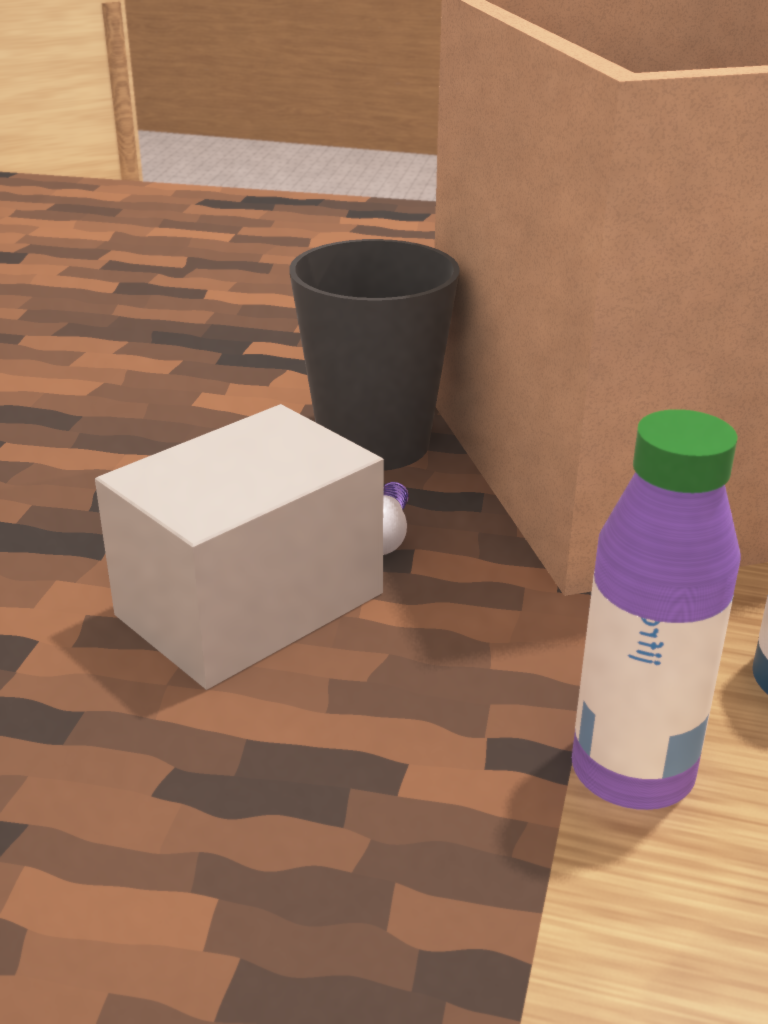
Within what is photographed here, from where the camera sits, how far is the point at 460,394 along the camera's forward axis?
632mm

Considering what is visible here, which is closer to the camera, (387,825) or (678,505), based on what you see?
(678,505)

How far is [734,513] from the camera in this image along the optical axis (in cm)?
52.9

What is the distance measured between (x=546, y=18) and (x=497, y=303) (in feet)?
0.49

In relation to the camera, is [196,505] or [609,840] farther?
[196,505]

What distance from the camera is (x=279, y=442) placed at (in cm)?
50.0

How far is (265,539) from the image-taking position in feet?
1.51

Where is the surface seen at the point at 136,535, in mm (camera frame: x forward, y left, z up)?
(467, 97, -9)

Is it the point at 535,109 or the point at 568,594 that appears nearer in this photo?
the point at 535,109

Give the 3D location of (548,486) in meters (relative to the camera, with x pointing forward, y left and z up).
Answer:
(0.527, -0.073, 0.011)

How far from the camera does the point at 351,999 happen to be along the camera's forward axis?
13.95 inches

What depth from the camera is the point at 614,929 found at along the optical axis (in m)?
0.38

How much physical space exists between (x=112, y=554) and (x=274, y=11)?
3785 mm

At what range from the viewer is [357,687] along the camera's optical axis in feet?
1.56

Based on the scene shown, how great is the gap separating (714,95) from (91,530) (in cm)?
33.7

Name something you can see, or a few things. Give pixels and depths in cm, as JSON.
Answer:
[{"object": "bottle", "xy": [658, 615], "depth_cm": 37.4}, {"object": "cup", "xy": [375, 340], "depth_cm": 56.9}]

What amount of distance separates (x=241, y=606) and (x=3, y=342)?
1.222 ft

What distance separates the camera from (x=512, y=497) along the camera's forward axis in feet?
1.89
